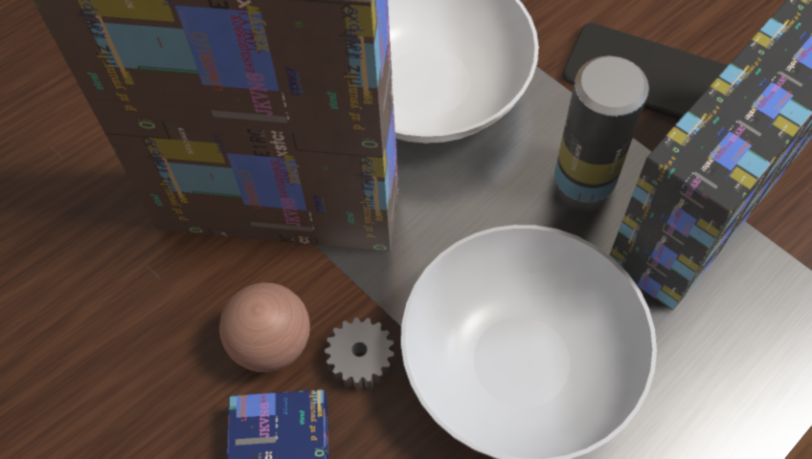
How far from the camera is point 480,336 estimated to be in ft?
2.390

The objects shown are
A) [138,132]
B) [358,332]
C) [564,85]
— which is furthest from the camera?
[564,85]

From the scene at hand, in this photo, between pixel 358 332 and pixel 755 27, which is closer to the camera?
pixel 358 332

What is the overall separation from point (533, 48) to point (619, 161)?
0.433 ft

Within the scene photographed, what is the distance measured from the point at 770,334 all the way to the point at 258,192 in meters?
0.408

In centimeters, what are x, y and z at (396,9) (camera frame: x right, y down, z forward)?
(-0.8, -20.2, 86.0)

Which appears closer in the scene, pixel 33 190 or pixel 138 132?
pixel 138 132

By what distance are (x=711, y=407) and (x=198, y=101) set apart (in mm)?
432

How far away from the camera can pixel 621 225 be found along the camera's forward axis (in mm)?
700

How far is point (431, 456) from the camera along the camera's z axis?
2.264ft

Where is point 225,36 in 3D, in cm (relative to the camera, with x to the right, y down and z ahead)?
(-10.4, -11.2, 54.5)

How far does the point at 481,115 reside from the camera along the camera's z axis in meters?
0.814

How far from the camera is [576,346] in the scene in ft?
2.368

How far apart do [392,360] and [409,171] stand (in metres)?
0.176

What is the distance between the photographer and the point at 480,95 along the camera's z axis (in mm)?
834

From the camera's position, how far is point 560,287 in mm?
734

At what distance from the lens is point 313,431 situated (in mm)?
672
